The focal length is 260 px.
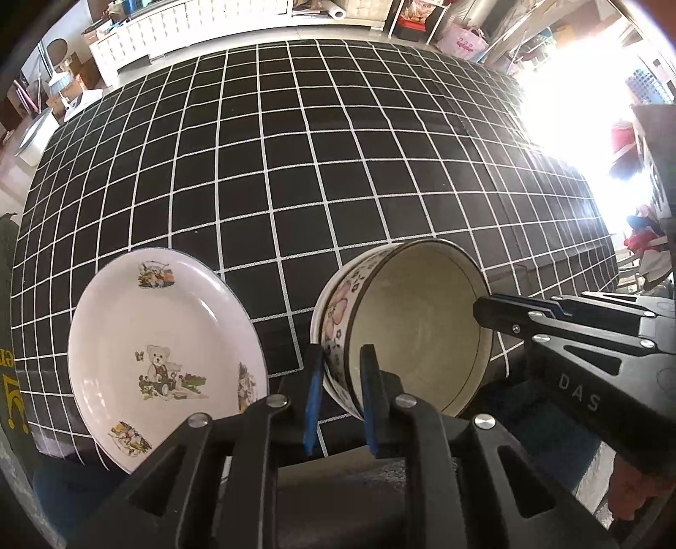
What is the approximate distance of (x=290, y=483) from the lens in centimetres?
17.4

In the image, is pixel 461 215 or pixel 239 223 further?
pixel 461 215

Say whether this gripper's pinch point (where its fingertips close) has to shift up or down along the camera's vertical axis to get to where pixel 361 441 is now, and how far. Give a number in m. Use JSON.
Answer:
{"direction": "down", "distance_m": 0.101}

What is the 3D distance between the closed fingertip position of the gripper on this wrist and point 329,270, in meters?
0.100

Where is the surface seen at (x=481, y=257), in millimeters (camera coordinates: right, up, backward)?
(152, 27, -252)

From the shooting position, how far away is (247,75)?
0.259 m

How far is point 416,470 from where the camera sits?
0.045m

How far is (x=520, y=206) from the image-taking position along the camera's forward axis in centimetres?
28.6

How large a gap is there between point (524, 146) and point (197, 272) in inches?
20.50

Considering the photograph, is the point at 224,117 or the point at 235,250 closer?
the point at 235,250

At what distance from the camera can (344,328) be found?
0.302ft

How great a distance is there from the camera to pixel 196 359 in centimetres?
16.9

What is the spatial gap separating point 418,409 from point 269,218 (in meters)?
0.200

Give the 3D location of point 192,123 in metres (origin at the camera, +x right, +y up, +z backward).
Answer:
(-0.179, 0.191, -0.229)

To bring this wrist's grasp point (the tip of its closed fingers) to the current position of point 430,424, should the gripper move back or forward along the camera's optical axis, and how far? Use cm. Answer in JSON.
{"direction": "back", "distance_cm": 7.1}

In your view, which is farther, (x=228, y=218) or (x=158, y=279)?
(x=228, y=218)

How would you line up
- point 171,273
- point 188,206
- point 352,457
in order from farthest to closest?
point 188,206 > point 352,457 > point 171,273

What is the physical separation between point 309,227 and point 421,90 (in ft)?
0.993

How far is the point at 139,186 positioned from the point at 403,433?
1.024 feet

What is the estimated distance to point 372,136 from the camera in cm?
26.2

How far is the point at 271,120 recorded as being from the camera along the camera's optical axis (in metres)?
0.246

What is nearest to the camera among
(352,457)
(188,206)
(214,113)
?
(352,457)

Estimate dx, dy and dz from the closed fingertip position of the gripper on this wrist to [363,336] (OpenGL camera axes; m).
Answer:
(0.011, 0.008, 0.006)

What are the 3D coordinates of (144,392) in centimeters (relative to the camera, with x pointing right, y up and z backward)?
(-16.1, -9.0, -15.2)

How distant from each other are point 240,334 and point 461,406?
0.152 meters

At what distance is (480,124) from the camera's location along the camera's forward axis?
1.028ft

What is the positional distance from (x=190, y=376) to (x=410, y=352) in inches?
6.29
